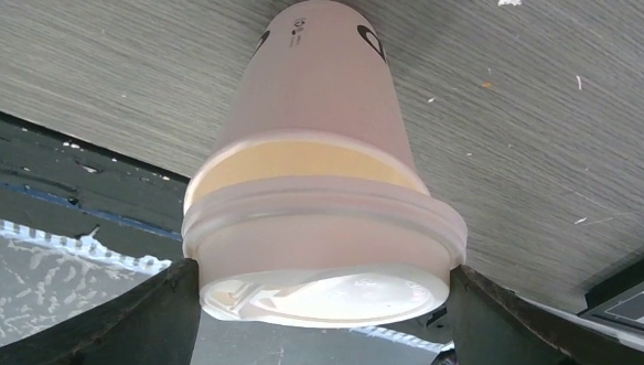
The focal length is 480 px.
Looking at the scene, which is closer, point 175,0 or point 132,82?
point 175,0

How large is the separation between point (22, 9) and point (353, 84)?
17.4 centimetres

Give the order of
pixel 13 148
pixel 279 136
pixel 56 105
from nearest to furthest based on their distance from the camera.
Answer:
pixel 279 136
pixel 56 105
pixel 13 148

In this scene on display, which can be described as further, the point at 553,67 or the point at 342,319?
the point at 553,67

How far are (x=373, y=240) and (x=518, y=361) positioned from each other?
4.2cm

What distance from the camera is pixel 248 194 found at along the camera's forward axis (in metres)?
0.120

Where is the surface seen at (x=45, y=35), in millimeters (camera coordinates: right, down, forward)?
(-138, -73, 244)

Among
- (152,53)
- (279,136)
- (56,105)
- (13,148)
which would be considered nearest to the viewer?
(279,136)

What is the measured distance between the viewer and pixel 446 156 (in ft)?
0.957

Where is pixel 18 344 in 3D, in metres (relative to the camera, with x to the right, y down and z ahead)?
(-0.050, 0.027, 0.078)

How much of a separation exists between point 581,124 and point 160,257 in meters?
0.312

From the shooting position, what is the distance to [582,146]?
0.920 feet

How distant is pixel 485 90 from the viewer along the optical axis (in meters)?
0.256

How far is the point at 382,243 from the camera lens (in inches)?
4.56

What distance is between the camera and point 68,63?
25.5cm

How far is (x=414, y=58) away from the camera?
24.3cm

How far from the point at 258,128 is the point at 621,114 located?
220 millimetres

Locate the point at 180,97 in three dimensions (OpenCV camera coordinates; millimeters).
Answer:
(-78, -47, 269)

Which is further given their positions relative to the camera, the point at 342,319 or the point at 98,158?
the point at 98,158

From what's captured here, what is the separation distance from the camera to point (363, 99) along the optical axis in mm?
163

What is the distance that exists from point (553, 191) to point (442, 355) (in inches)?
9.89

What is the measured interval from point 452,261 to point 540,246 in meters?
0.259

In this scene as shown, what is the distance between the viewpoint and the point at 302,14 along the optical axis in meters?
0.211
